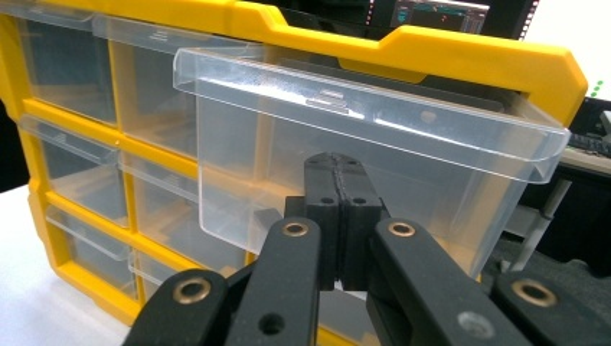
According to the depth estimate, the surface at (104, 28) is 19.1 cm from the camera.
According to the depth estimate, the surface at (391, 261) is 6.5 cm from the camera.
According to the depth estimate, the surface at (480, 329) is 4.7 cm from the camera.
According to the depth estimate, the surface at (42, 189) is 31.1 cm from the camera.
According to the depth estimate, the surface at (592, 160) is 85.6 cm from the camera.
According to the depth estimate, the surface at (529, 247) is 139.7 cm from the camera.
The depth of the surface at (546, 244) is 152.1 cm.
